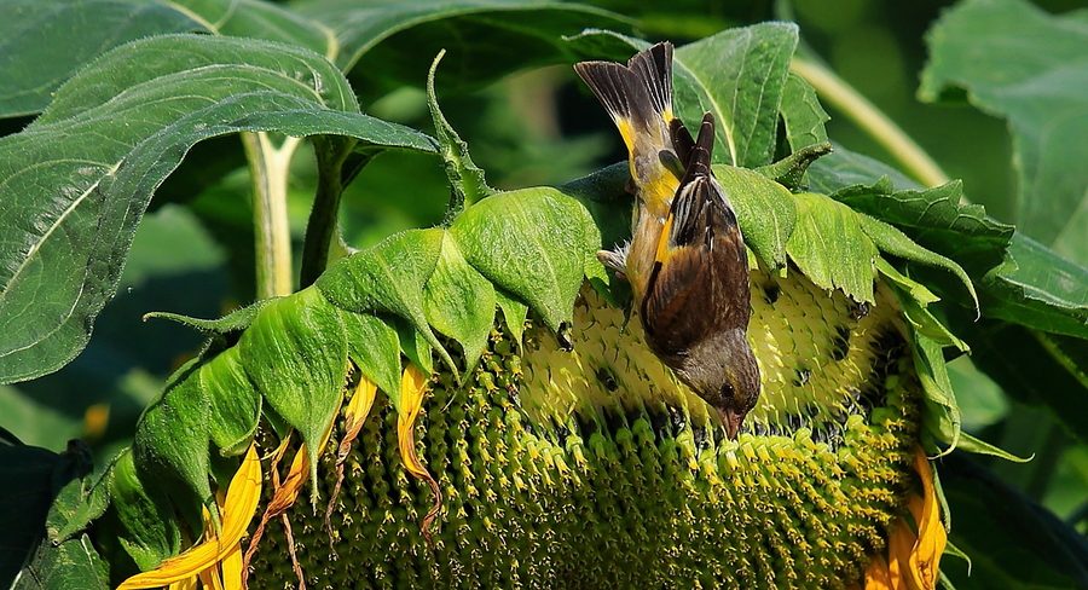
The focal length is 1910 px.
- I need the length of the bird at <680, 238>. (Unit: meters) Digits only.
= 0.139
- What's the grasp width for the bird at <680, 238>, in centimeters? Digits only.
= 4.9
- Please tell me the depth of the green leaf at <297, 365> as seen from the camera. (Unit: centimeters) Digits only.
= 61.2
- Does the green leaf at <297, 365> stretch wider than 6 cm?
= No.
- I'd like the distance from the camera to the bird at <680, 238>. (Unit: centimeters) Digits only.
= 68.6
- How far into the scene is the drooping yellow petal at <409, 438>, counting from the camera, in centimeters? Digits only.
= 62.8
